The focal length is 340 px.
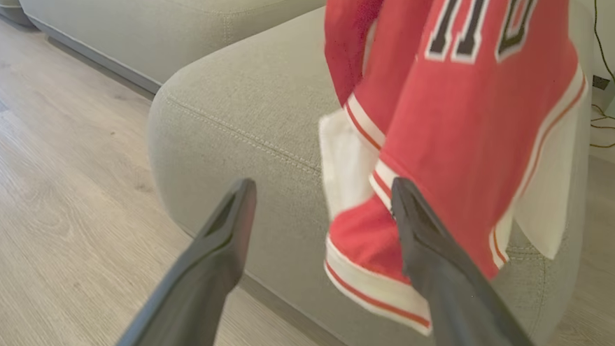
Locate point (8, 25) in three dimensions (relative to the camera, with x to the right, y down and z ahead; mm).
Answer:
(-1290, -635, 1455)

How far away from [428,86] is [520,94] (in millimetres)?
44

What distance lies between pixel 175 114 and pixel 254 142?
0.13 meters

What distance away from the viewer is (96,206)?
2.452 feet

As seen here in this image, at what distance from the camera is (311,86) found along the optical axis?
411 mm

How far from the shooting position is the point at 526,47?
13.5 centimetres

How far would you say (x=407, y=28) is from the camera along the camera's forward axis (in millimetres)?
163

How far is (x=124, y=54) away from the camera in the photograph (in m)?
0.94

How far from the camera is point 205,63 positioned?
48.9 cm

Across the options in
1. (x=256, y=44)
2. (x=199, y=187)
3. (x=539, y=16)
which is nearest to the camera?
(x=539, y=16)

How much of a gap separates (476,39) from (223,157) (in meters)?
0.33

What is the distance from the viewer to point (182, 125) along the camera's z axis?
437mm

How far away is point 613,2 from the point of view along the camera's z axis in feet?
3.36

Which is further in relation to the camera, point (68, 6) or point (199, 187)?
point (68, 6)

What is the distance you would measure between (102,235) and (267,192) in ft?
1.60

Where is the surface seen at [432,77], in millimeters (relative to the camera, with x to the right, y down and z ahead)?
(54, -42, 142)

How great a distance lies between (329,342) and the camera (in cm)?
55.6

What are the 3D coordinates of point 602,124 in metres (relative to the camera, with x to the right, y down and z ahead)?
(0.991, -0.159, 1.049)

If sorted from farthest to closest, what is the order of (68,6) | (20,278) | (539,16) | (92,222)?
(68,6)
(92,222)
(20,278)
(539,16)

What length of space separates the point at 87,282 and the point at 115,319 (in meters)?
0.10

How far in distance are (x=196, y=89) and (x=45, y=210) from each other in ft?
1.74

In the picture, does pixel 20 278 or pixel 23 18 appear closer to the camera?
pixel 20 278
